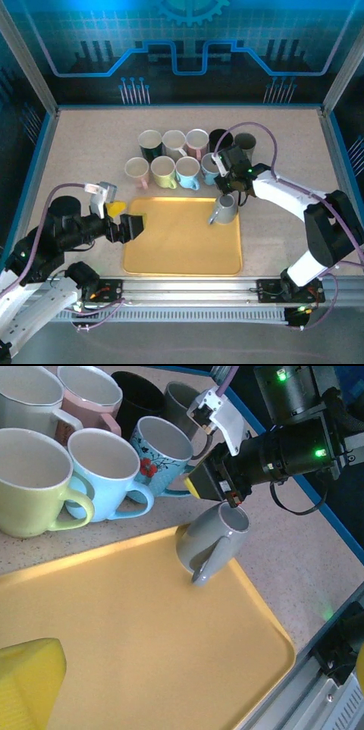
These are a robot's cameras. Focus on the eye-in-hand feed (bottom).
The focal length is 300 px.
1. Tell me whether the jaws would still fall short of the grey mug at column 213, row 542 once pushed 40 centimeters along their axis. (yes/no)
No.
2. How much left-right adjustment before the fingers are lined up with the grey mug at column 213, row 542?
Right by 0.4 centimeters.
